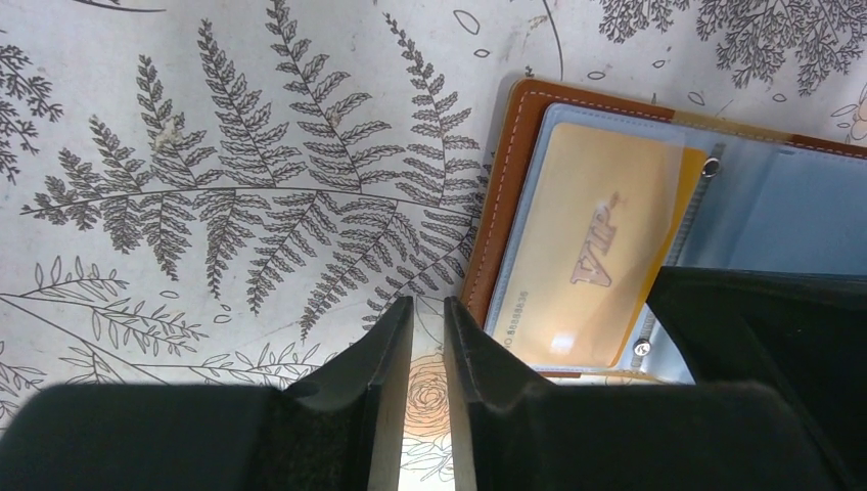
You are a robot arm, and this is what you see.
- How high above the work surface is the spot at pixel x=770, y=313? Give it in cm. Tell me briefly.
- It's 5 centimetres up.
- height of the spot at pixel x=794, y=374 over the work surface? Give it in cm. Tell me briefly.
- Its height is 6 centimetres.
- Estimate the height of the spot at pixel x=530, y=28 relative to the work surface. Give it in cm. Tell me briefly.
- Its height is 0 centimetres.
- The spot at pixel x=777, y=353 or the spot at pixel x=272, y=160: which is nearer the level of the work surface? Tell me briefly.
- The spot at pixel x=272, y=160 is lower.
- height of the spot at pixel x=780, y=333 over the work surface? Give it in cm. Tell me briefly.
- It's 5 centimetres up.
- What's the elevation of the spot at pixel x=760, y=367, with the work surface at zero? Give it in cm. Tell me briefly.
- Its height is 5 centimetres.
